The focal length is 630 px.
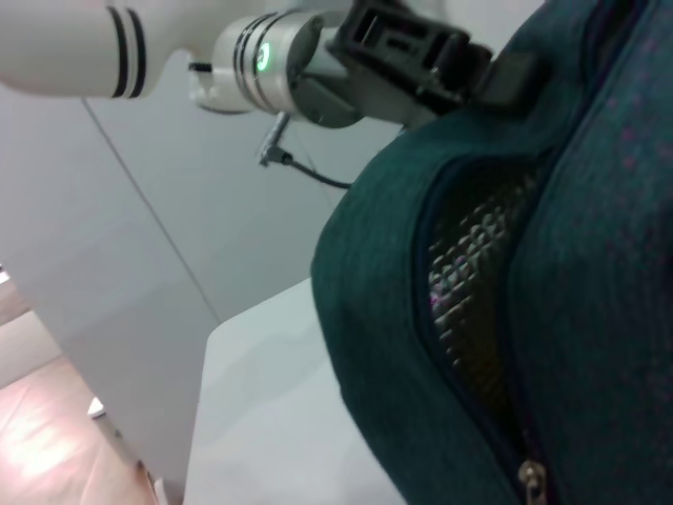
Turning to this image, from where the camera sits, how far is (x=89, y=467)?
7.450ft

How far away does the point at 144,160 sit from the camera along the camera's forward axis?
1381 mm

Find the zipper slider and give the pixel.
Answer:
(532, 479)

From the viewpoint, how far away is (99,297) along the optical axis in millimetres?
1520

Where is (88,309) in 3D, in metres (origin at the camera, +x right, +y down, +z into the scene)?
(-0.609, 0.131, 1.532)

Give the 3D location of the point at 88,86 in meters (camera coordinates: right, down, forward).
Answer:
(-0.155, -0.103, 0.391)

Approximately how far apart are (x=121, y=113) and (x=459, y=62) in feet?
4.070

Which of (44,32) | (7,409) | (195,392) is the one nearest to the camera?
(44,32)

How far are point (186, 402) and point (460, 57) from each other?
5.256ft

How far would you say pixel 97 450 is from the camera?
2.362 metres

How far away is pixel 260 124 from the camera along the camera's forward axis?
1.354m

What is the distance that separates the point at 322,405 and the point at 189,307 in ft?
3.780

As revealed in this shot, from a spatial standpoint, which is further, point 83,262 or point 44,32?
point 83,262

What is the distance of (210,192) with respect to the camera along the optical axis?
4.682 ft

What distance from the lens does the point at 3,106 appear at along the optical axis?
130.8 cm

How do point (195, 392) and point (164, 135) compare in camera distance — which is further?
point (195, 392)

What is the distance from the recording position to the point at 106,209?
142.3cm

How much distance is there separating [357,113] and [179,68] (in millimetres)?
1068
